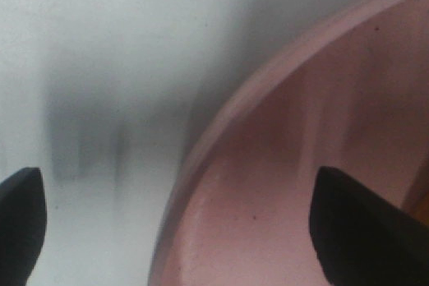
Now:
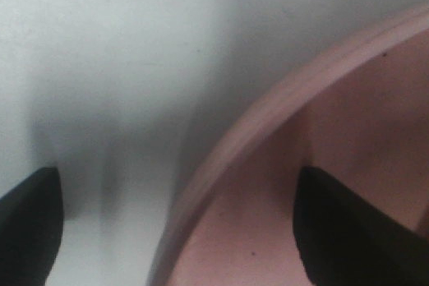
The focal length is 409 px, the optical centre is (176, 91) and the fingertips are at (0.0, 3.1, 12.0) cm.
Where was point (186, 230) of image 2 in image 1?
[189, 194]
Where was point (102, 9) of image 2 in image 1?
out of view
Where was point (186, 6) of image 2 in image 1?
out of view
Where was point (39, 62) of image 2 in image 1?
[62, 34]
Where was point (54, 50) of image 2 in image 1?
[76, 23]
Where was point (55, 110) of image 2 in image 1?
[75, 79]
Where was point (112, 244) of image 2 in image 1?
[125, 198]
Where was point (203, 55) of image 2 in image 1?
[210, 29]
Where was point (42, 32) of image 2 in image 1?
[65, 5]
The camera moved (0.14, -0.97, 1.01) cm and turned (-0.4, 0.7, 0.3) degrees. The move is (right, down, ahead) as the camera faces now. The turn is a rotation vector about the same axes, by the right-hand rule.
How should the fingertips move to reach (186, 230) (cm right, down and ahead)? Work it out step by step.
Match in image 1: (189, 194)
Lens distortion: small
Corrected for the turn = (189, 194) rotated by (0.4, -0.7, -0.3) degrees = (185, 191)
Parallax in y = 191 - 230 = -39 px
Pixels from centre = 191 - 91 = 100 px
Depth = (focal length · move down - pixels from centre · move ahead) / parallax = (409 · (-0.97) - 100 · 1.01) / (-39) = (-396.73 - 101) / (-39) = -497.73 / (-39) = 12.8 cm
Right of the camera = (x - centre x) · depth / focal length = (186 - 176) · 12.8 / 409 = 0.3 cm
Down from the camera = (y - centre y) · depth / focal length = (230 - 91) · 12.8 / 409 = 4.4 cm
From the fingertips = (right, down, depth) - fingertips = (0.3, 4.4, 12.8) - (0.0, 3.1, 12.0) = (0.3, 1.3, 0.8) cm
Would closing now pinch that exact spot? maybe
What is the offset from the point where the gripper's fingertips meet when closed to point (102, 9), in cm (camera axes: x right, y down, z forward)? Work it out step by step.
Match in image 1: out of view, so can't triangulate
Estimated depth ≈ 10.5 cm
Right of the camera = (x - centre x) · depth / focal length = (102 - 176) · 10.5 / 409 = -1.9 cm
Down from the camera = (y - centre y) · depth / focal length = (9 - 91) · 10.5 / 409 = -2.1 cm
From the fingertips = (right, down, depth) - fingertips = (-1.9, -2.1, 10.5) - (0.0, 3.1, 12.0) = (-1.9, -5.2, -1.5) cm
Would closing now pinch that exact spot? no
